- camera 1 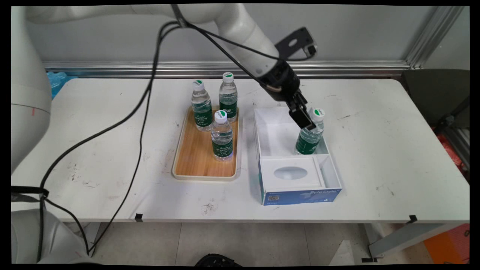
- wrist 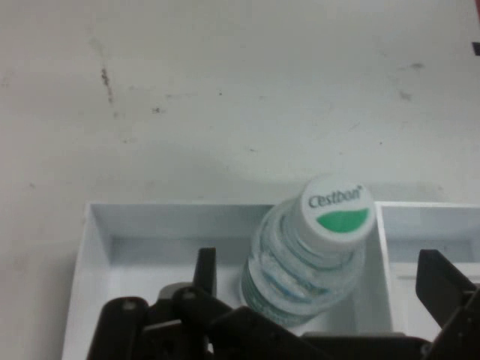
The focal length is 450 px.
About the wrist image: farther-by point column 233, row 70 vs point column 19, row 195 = 63 mm
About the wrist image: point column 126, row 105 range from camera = 414 mm
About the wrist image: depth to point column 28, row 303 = 341 mm
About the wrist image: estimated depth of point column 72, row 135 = 398 mm
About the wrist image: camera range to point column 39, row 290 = 345 mm
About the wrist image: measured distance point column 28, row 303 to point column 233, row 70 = 266 mm
